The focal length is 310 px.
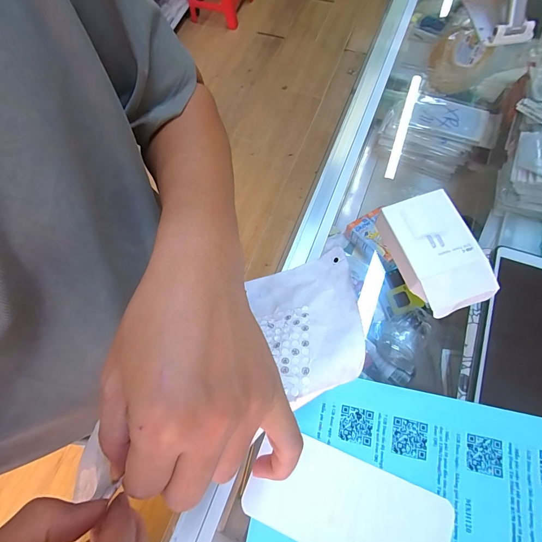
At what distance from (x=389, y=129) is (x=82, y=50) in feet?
2.036

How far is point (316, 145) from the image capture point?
1.575 metres

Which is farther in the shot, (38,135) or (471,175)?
(471,175)

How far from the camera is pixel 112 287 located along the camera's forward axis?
0.246 metres

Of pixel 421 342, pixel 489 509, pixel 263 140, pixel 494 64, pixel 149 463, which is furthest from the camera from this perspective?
pixel 263 140

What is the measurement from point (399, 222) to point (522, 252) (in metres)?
0.260

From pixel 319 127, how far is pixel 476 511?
166.4 centimetres

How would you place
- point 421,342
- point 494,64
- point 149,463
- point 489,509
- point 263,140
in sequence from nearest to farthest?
point 149,463 → point 489,509 → point 421,342 → point 494,64 → point 263,140

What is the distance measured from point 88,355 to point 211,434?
17.1cm

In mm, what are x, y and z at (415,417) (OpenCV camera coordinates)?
(126, 128, 270)

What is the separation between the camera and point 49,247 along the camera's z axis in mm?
191

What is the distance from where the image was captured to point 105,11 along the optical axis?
0.199 m

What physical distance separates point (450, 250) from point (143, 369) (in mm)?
275

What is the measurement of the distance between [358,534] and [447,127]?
2.270ft

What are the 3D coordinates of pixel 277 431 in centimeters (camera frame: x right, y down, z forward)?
(0.4, 9.2, 17.8)

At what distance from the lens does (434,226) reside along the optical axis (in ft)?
0.975

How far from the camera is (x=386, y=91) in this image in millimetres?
692

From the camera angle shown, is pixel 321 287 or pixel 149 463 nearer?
pixel 149 463

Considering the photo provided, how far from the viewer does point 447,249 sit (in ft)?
0.947

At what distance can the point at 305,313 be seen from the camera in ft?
0.811

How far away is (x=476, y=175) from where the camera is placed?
2.219ft

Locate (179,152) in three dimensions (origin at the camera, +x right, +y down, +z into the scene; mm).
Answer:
(-74, -97, 253)

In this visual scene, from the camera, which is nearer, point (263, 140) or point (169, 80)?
point (169, 80)
